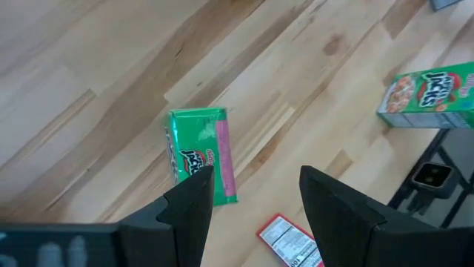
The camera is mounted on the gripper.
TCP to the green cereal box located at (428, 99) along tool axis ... 214 millimetres
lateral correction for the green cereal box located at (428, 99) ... right
